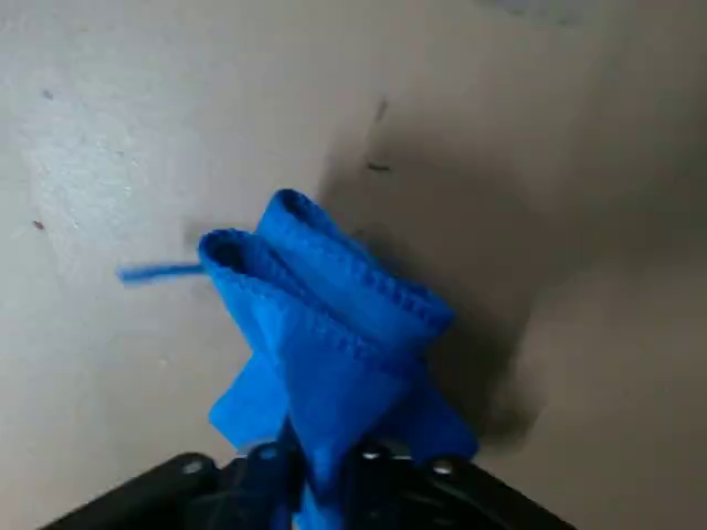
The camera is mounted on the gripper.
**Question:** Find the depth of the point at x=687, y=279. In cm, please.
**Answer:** 15.9 cm

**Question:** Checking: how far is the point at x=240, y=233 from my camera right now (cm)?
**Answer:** 12.6 cm

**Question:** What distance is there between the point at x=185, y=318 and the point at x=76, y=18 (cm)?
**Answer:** 11.9 cm

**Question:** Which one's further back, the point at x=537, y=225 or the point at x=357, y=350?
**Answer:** the point at x=537, y=225

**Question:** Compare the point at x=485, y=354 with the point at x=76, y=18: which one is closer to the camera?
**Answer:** the point at x=76, y=18

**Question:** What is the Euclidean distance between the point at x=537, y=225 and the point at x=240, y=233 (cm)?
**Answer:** 10.4 cm

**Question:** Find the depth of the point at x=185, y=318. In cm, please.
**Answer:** 19.4 cm

